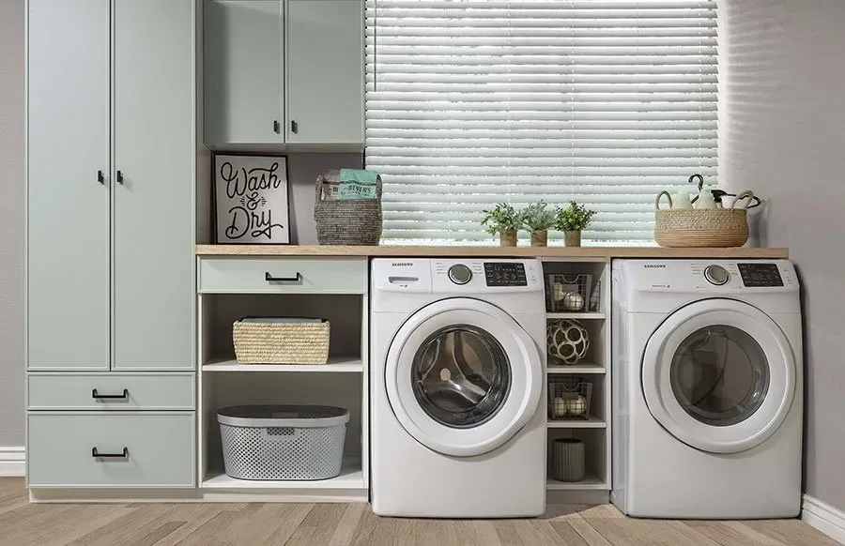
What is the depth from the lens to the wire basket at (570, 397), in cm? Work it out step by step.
Edge pixels: (547, 397), (591, 397)
Actual size across the view: about 16.3 cm
Size in the image = 591 - 547 = 44 px
Focal length: about 800 px
Depth = focal length * actual size / size in the image = 800 * 16.3 / 44 = 296.4 cm
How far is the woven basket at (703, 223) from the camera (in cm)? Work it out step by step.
Edge pixels: (654, 219), (748, 219)
Actual size across the view: about 34.2 cm
Size in the image = 748 - 654 = 94 px
Depth = focal length * actual size / size in the image = 800 * 34.2 / 94 = 291.1 cm
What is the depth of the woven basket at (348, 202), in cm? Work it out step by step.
Edge pixels: (348, 168), (348, 245)
Actual size across the view: about 28.9 cm
Size in the image = 245 - 168 = 77 px
Depth = focal length * actual size / size in the image = 800 * 28.9 / 77 = 300.3 cm
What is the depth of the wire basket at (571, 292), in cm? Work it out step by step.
Edge pixels: (546, 292), (591, 292)
Actual size across the view: about 17.0 cm
Size in the image = 591 - 546 = 45 px
Depth = focal length * actual size / size in the image = 800 * 17.0 / 45 = 302.2 cm
